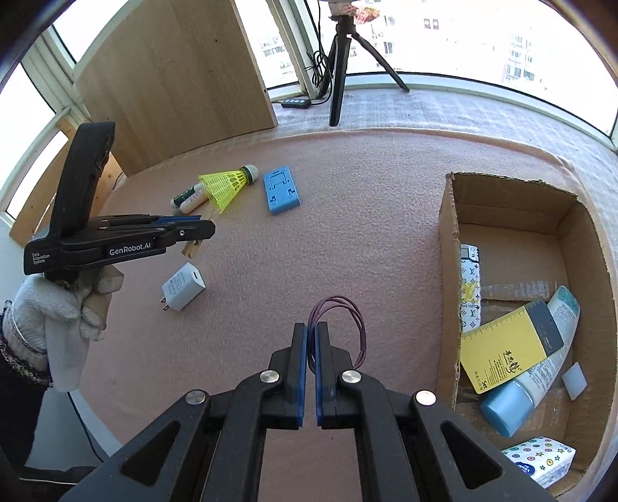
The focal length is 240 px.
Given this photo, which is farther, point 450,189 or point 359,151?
point 359,151

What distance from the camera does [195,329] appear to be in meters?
0.237

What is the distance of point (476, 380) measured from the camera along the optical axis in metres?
0.121

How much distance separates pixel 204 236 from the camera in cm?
20.7

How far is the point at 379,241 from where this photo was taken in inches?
8.76

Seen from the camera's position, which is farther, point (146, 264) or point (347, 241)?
point (146, 264)

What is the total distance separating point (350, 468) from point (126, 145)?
0.799m

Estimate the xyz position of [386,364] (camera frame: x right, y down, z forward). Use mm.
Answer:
(61, 77, 174)

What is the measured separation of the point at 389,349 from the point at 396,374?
0.070 feet

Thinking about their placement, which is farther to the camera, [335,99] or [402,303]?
[335,99]

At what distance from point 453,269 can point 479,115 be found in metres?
0.358

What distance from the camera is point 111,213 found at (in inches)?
18.92

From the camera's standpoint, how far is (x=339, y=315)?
0.665ft

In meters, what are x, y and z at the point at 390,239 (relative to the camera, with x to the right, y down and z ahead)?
(0.077, -0.027, 0.220)

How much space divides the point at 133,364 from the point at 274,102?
0.559 metres

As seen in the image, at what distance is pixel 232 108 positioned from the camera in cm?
35.4

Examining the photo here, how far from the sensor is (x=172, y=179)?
0.412 meters

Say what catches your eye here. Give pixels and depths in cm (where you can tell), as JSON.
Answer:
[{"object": "cardboard box", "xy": [448, 239]}, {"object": "yellow ruler card", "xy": [506, 348], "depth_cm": 12.3}, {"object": "tissue pack", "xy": [541, 460]}, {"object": "blue-capped bottle", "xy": [522, 386]}, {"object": "white charger", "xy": [184, 286], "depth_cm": 24.0}, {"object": "patterned stick", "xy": [469, 286], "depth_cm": 16.1}]
